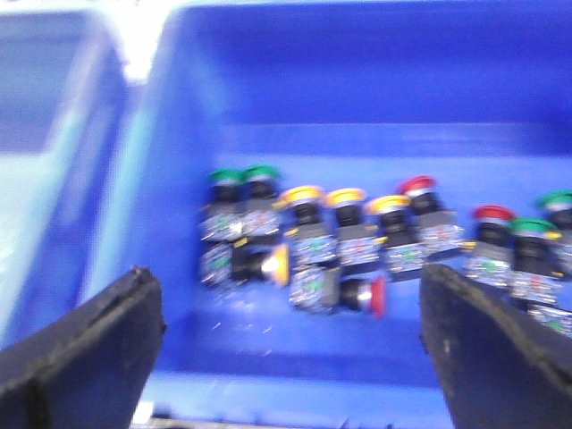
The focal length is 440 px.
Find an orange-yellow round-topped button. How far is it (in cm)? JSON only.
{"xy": [349, 194], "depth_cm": 42.0}
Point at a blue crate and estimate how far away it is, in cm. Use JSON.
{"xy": [368, 96], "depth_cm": 45.7}
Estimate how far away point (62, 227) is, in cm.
29.6
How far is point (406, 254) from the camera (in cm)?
38.9
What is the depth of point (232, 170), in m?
0.436
